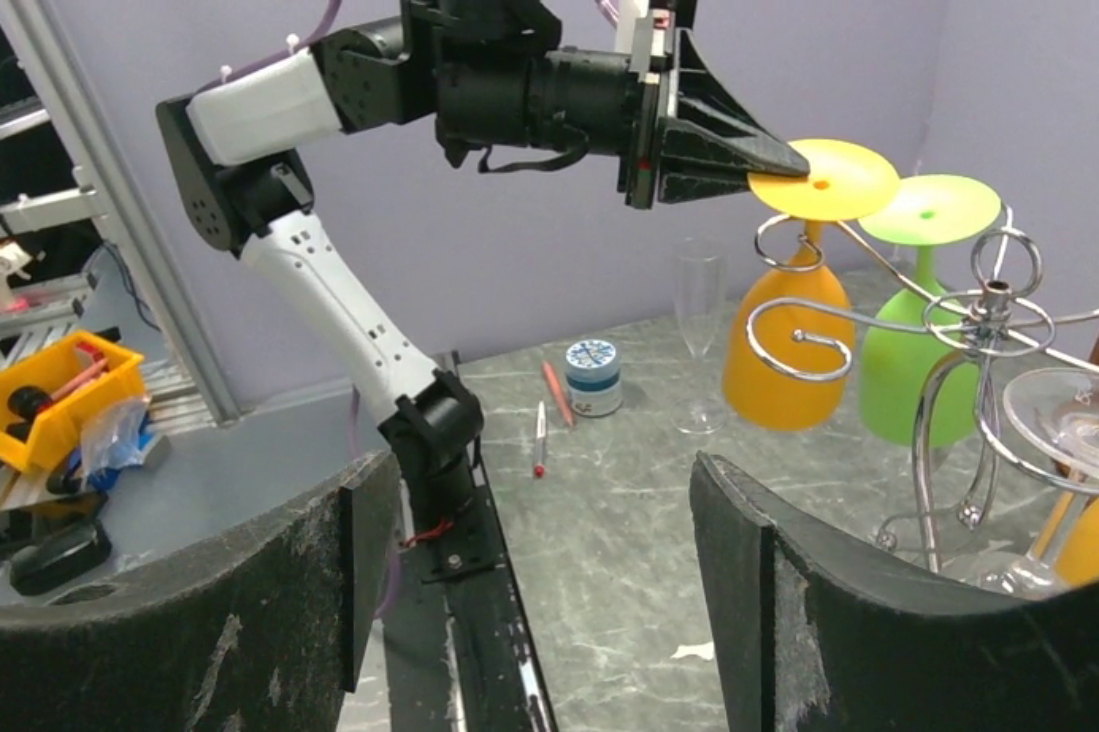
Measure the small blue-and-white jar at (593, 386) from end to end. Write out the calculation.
Physical span ~ 9.1 cm
Edges: (593, 339), (593, 417)
Apparent span = 417 - 339 = 78 px
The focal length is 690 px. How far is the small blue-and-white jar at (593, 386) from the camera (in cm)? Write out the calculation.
Depth = focal length * physical span / apparent span = 690 * 9.1 / 78 = 80.5 cm
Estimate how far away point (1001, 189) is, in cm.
87.7
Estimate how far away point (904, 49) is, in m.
0.91
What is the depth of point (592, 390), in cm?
79.7
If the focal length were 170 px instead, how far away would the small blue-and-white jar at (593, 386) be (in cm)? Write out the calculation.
Depth = focal length * physical span / apparent span = 170 * 9.1 / 78 = 19.8 cm
